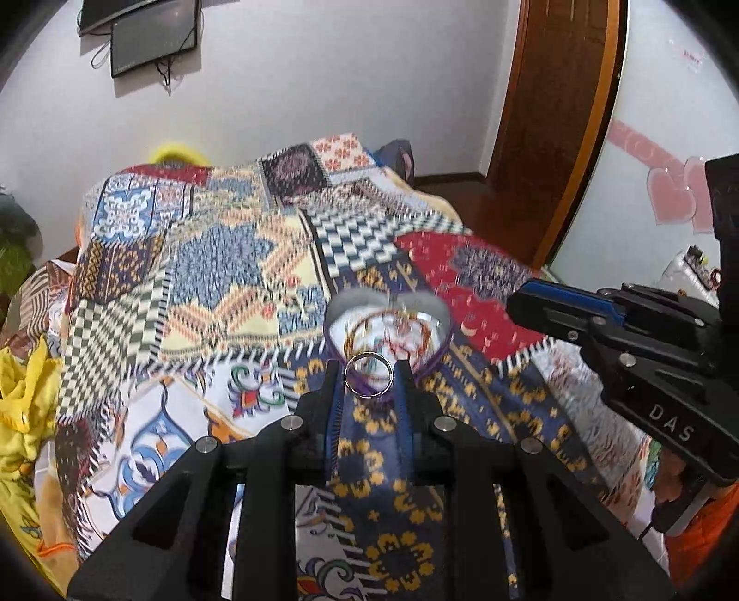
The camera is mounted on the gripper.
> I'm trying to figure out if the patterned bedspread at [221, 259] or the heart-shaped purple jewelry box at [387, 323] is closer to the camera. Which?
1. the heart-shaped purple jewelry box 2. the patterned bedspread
1
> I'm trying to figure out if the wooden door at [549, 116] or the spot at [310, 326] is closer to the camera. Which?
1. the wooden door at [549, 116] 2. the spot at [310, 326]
2
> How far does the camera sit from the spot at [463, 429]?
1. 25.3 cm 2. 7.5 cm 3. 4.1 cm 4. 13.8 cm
2
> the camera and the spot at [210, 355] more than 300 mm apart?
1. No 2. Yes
1
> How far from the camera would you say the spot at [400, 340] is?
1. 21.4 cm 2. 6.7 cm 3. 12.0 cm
1
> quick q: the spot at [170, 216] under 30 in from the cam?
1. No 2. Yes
2
